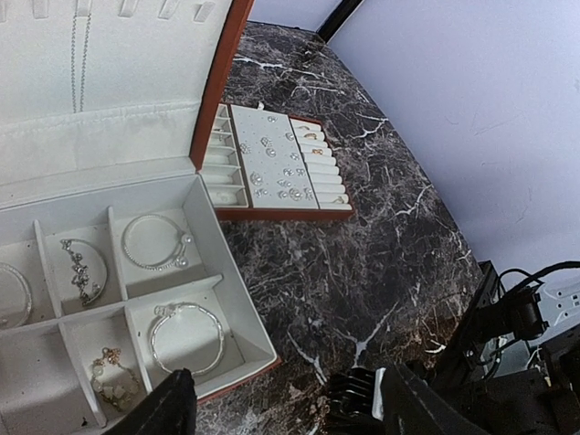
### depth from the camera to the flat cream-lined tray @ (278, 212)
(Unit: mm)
Around 345mm.

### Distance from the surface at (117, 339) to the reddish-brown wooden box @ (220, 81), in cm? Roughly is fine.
The distance is about 22cm.

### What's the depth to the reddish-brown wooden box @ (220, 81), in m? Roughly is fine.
That's 0.22m.

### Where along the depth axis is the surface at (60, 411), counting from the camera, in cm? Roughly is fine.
16cm, roughly.

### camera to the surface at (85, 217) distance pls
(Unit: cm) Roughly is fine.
Its depth is about 22cm.

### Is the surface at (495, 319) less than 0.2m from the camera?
No.

